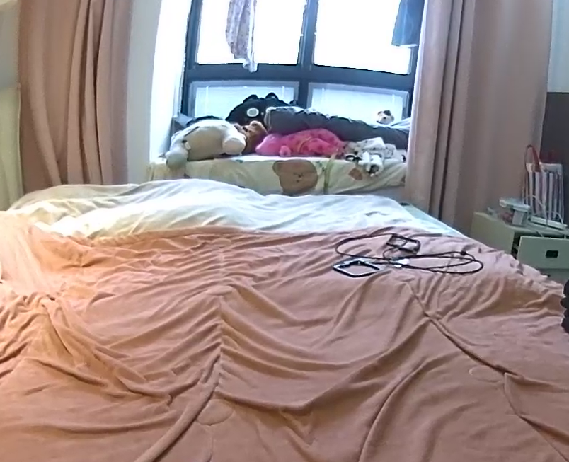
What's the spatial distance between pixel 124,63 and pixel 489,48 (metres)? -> 1.47 metres
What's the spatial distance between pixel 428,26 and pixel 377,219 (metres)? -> 0.88 metres
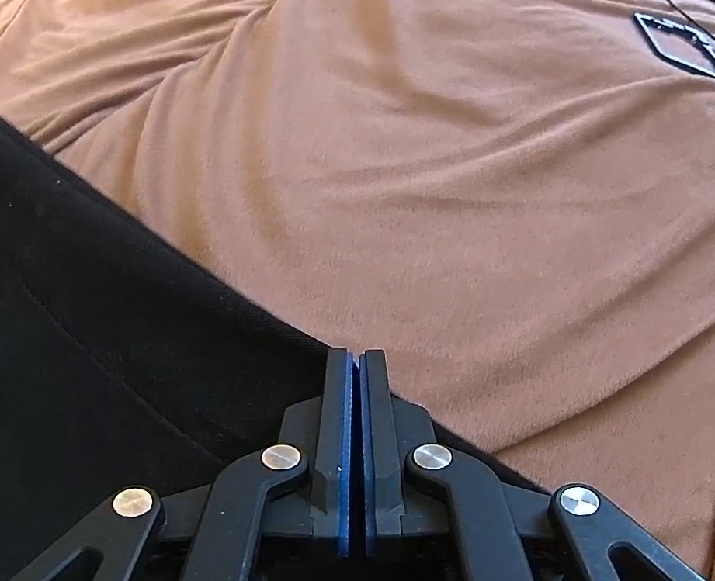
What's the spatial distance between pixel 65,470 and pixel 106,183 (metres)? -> 0.16 metres
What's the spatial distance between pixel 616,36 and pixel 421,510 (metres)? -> 0.38 metres
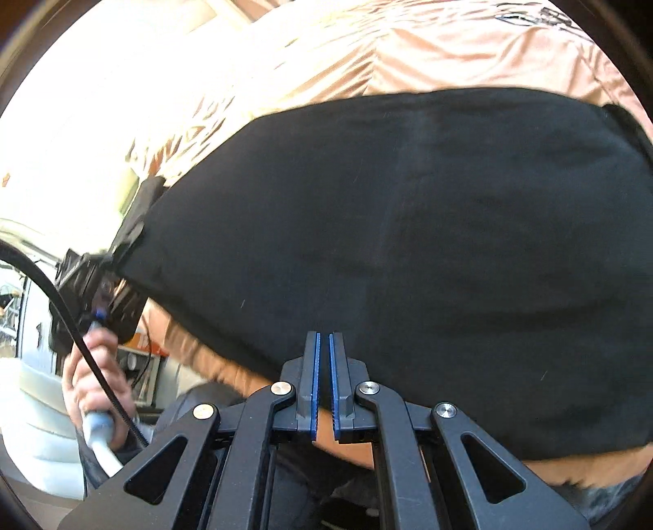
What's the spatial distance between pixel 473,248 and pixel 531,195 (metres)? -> 0.06 metres
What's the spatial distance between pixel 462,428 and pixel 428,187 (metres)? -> 0.15 metres
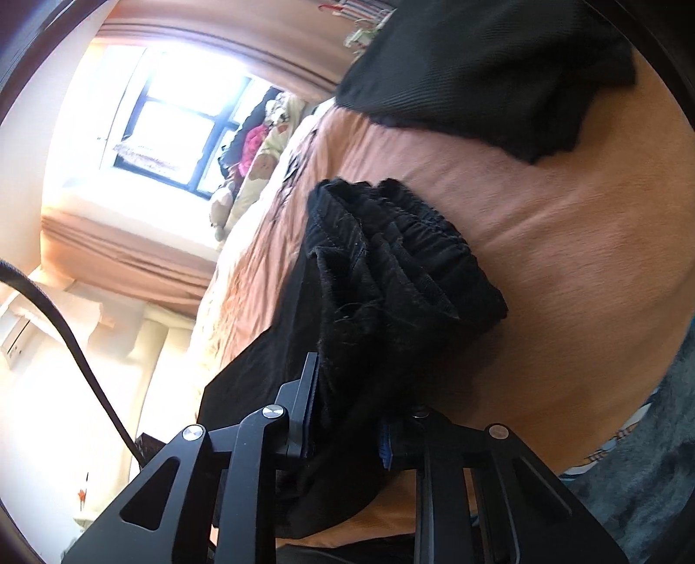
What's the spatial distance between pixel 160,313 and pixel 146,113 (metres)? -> 1.62 metres
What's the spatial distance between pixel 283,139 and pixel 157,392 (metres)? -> 1.67 metres
